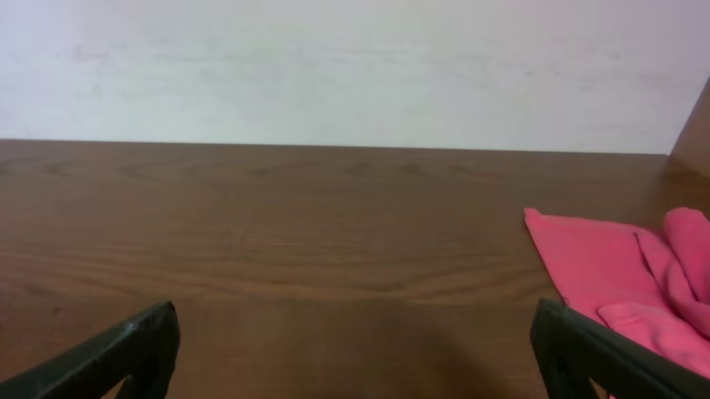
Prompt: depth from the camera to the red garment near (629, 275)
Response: approx. 344 millimetres

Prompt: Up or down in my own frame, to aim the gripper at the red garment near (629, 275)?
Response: down

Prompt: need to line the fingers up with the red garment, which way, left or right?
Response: right

